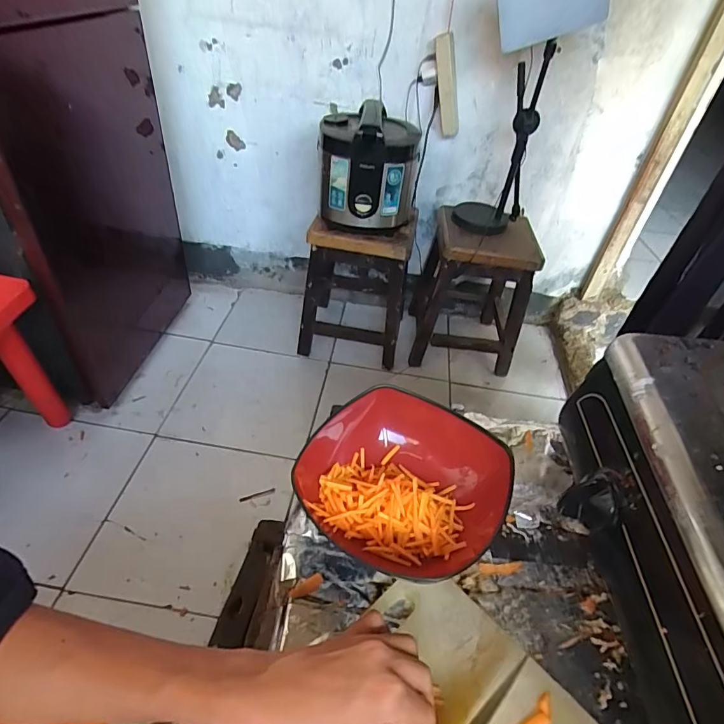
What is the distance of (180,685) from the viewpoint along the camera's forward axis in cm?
26.4

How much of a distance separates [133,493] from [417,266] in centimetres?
116.0

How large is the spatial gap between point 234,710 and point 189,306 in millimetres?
1606

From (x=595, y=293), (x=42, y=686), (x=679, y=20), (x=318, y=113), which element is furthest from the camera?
(x=595, y=293)

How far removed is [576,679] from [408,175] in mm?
1052

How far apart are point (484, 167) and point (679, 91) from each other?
0.535 metres

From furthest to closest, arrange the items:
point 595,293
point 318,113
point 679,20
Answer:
1. point 595,293
2. point 318,113
3. point 679,20

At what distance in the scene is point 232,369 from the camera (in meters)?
1.490

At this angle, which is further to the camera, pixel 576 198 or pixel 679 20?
pixel 576 198

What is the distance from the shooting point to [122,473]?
3.763 ft

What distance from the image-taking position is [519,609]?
384 millimetres

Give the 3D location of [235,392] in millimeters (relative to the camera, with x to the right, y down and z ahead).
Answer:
(-404, 98, 1428)

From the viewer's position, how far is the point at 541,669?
339 millimetres

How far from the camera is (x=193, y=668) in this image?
0.896 feet

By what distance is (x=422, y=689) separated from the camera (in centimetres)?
28.7

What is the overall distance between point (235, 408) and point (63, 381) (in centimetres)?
50.6

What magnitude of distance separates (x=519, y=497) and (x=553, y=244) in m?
1.357

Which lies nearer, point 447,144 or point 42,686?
point 42,686

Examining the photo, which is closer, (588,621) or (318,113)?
(588,621)

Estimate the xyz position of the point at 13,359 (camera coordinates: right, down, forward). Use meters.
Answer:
(-0.842, -0.007, 1.085)

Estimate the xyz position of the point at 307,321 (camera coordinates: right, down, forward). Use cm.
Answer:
(-17.6, -13.0, 144.9)

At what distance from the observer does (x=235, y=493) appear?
1.118 meters

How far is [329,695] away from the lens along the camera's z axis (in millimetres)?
259
